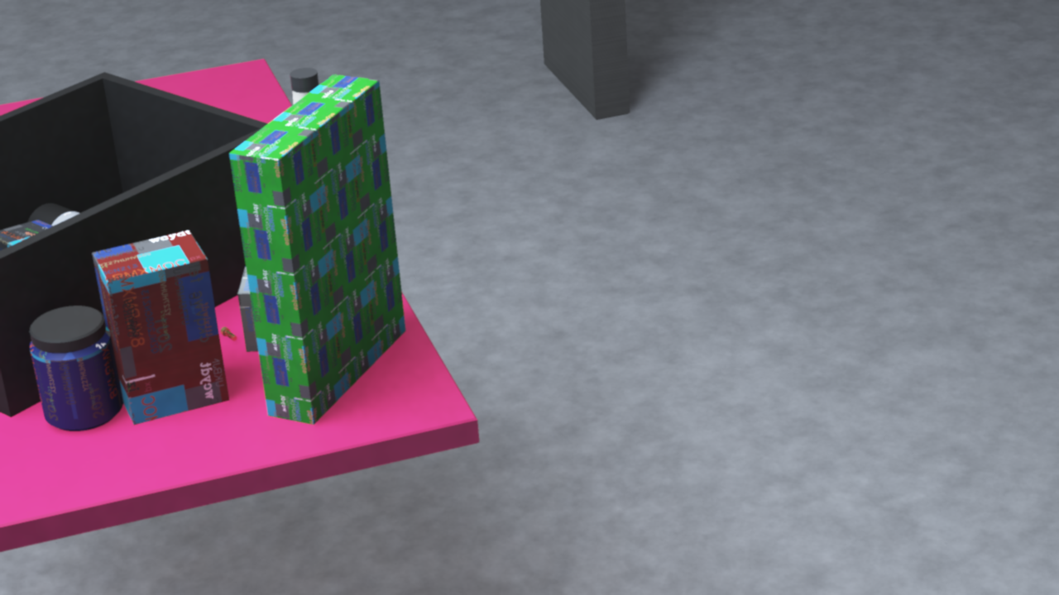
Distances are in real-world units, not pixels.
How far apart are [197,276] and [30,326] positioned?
0.193 m

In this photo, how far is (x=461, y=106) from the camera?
4.946 m

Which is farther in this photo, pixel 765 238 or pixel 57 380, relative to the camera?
pixel 765 238

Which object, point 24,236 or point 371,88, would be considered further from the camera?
point 24,236

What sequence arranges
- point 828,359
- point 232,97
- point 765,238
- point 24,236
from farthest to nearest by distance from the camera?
point 765,238, point 828,359, point 232,97, point 24,236

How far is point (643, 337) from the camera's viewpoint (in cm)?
388.5

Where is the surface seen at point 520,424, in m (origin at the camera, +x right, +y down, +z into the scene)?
(-0.016, 0.230, 3.636)

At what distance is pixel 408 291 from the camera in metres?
4.113

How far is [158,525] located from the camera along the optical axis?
342.6 cm

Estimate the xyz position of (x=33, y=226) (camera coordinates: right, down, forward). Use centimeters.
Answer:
(-55.5, -8.0, 225.0)

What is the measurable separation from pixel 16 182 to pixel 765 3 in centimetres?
342.1

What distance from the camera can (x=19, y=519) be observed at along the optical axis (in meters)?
1.866

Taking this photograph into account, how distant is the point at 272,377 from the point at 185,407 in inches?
4.20

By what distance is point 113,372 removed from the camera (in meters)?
1.996

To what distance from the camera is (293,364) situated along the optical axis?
1.952 m

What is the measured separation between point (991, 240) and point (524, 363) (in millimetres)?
1041

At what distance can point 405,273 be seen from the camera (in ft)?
13.717

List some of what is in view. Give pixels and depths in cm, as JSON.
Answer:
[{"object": "jar", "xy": [75, 368], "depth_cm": 195.7}]
